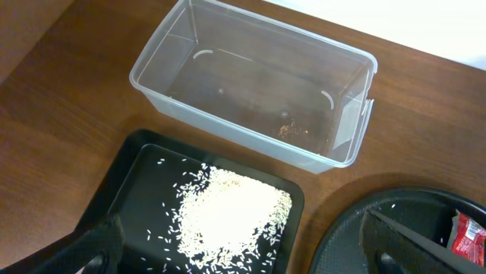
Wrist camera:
Pointing the TCP at the red wrapper means moving it in the image down.
In the left-right direction, the red wrapper is displaced from the claw by 32.0 centimetres right.
The distance separating the black tray located at (135, 189) from the fingertips is 32.3 centimetres.
